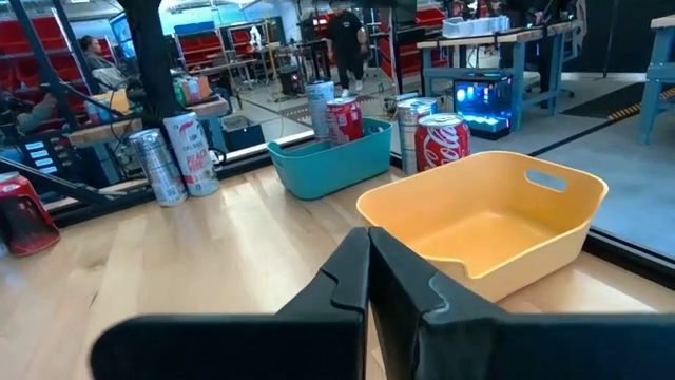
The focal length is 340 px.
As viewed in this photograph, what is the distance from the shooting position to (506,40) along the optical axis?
2948 mm

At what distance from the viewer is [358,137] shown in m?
0.61

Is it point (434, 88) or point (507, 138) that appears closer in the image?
point (507, 138)

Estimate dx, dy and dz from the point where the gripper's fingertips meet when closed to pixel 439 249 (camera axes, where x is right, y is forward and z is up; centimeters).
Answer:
(10.3, 27.0, -5.0)

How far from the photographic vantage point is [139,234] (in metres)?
0.55

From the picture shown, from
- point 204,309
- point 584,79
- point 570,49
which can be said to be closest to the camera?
point 204,309

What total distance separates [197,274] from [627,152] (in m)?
3.02

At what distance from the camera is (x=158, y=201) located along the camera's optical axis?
63.3 cm

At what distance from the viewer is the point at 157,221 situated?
58.3 centimetres

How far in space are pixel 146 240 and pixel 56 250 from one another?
0.16m

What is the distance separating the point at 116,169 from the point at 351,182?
6.197 ft

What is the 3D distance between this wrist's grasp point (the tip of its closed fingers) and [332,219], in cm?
38.0

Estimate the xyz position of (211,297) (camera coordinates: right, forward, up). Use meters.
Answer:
(-0.138, 0.374, -0.119)

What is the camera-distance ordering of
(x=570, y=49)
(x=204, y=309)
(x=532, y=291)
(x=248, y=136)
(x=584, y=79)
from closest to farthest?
(x=532, y=291), (x=204, y=309), (x=248, y=136), (x=570, y=49), (x=584, y=79)

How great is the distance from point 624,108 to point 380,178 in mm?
3887

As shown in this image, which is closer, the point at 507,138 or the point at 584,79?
the point at 507,138

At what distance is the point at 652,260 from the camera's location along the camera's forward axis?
11.61 inches

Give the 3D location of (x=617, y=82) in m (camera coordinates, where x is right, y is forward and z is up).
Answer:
(3.371, 4.079, 1.263)

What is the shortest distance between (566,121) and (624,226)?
1.85 metres

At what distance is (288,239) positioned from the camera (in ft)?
1.51

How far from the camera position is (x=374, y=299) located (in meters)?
0.10

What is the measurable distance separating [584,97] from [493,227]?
4.37 metres

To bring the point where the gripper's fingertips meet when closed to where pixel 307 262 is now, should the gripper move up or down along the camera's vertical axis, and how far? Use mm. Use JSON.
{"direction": "down", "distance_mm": 69}

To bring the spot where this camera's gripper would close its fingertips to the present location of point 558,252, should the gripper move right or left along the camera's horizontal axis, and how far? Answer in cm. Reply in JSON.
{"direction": "right", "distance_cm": 17.8}

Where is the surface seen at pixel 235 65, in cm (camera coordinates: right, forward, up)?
(-141.7, 477.6, 170.5)

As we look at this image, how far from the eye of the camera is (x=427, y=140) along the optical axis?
41.4 centimetres

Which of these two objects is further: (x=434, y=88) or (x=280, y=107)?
(x=280, y=107)
